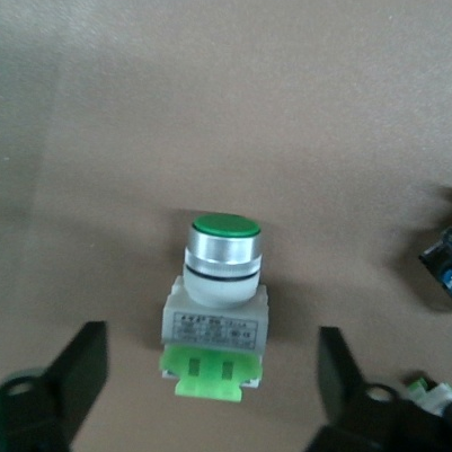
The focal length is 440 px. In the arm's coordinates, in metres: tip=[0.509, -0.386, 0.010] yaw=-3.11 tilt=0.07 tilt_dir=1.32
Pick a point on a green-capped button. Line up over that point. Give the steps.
Green-capped button: at (212, 224)
Where the gripper would land: (212, 358)
Error right in the image ≈ 0.002 m
Error up in the image ≈ 0.051 m
Image right, in the arm's axes = (cos(yaw), sin(yaw)) = (cos(-3.11), sin(-3.11)) = (-1.000, -0.032)
Image up, in the arm's axes = (-sin(yaw), cos(yaw)) = (0.032, -1.000)
Move = error right * image right + error up * image up = 0.002 * (-1.000, -0.032) + 0.051 * (0.032, -1.000) = (0.000, -0.051) m
New position = tip + move = (0.509, -0.386) + (0.000, -0.051) = (0.509, -0.437) m
Distance to move = sqrt(0.000^2 + (-0.051)^2) = 0.051 m
Lined up to begin with (within 0.02 m)? 0.051 >= 0.02, so no
